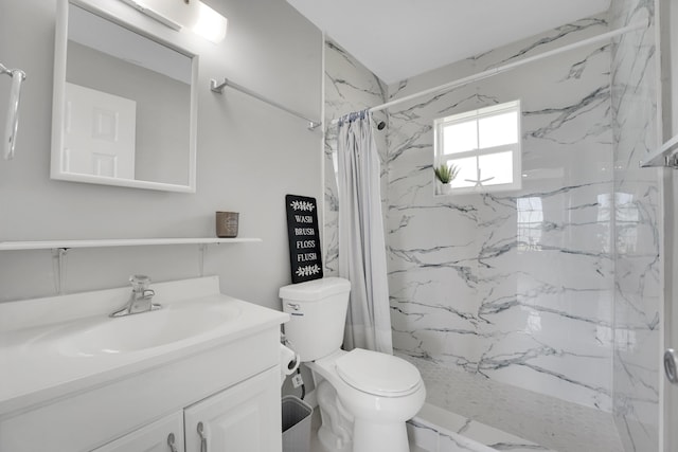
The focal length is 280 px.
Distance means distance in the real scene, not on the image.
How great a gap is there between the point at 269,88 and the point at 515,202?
5.96ft

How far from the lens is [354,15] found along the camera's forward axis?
1841 mm

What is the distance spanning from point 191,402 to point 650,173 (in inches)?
69.0

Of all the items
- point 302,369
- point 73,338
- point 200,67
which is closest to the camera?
point 73,338

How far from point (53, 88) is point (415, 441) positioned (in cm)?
218

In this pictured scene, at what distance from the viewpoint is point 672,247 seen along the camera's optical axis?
871 mm

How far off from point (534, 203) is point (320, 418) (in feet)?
6.56

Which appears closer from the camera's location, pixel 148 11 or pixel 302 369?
pixel 148 11

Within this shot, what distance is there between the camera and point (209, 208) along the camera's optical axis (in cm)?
134

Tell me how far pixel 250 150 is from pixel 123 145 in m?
0.57

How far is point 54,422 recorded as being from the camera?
1.91ft

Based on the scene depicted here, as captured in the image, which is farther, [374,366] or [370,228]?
[370,228]

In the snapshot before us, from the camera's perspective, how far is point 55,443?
23.0 inches

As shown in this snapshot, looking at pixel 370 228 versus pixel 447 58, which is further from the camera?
pixel 447 58

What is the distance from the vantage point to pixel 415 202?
8.09 ft

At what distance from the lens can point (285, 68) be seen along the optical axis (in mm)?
1739

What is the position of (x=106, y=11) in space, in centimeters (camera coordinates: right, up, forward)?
(-86, 79, 105)

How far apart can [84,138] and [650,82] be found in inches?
81.0

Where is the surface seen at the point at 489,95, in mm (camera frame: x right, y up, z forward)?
(1138, 982, 2143)

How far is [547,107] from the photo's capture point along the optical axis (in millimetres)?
1937

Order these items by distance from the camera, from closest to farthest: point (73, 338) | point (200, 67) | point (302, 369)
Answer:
point (73, 338)
point (200, 67)
point (302, 369)

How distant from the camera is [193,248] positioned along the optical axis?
50.4 inches

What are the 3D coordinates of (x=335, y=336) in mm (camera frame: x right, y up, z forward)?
(-21, -618, 1595)
